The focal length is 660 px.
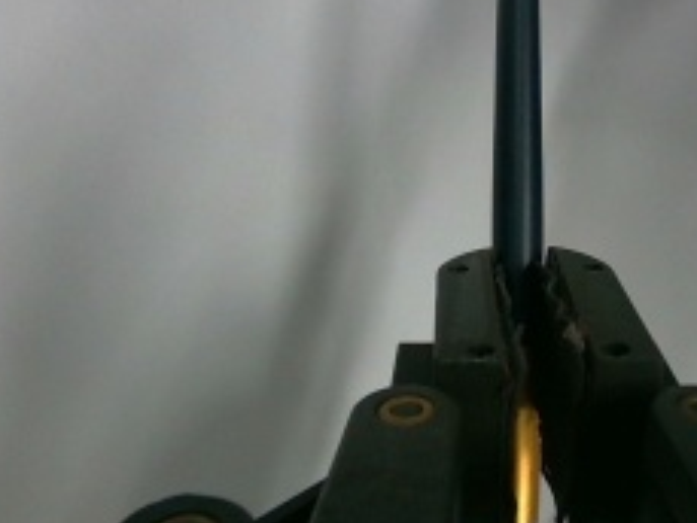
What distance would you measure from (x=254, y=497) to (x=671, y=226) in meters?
0.135

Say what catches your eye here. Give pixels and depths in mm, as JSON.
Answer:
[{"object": "slim dark pen", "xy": [518, 89], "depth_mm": 88}]

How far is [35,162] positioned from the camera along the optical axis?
17.2 centimetres

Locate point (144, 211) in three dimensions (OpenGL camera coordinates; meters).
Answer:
(-0.049, 0.012, -0.172)

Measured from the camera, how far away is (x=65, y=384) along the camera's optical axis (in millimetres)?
172

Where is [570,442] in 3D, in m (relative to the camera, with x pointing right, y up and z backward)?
(0.025, -0.021, -0.072)

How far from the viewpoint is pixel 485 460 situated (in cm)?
7.3

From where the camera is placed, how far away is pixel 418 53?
174 millimetres

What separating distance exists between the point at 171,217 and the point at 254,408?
5.2 cm

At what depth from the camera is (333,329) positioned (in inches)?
6.82

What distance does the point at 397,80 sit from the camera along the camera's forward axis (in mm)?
174

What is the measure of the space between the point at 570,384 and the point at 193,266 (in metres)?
0.119

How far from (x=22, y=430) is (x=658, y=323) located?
0.167 meters

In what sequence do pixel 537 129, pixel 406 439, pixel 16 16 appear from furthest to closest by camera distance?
pixel 16 16 → pixel 537 129 → pixel 406 439

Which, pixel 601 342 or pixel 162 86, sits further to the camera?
pixel 162 86

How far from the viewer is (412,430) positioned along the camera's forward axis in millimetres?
66

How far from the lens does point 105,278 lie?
172mm
